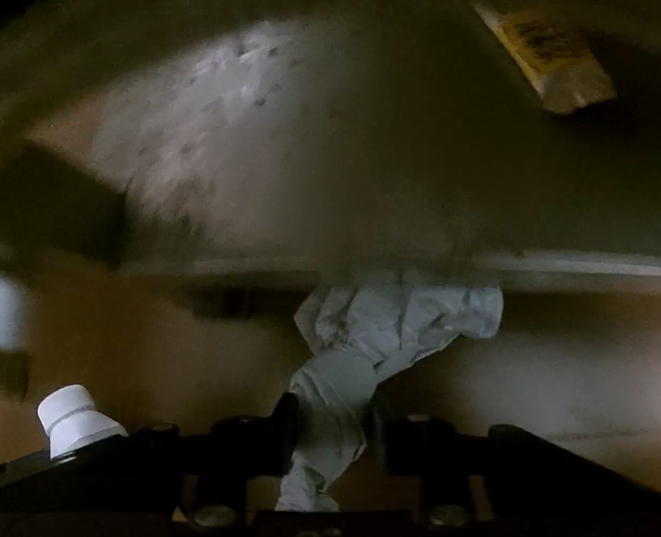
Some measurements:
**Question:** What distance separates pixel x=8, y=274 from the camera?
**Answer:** 29.7 centimeters.

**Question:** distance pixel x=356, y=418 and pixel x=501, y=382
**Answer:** 10.0 centimeters.

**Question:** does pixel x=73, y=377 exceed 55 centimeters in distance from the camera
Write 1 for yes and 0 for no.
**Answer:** 0

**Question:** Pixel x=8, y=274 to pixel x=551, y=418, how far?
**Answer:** 45.8 centimeters.

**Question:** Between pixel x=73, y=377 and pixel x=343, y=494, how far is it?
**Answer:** 21.7 centimeters.

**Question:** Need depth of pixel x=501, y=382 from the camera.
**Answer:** 18.4 centimeters.

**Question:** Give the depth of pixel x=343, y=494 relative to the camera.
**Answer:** 19.0 centimeters.

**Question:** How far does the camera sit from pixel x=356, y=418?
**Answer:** 12.3 centimeters.

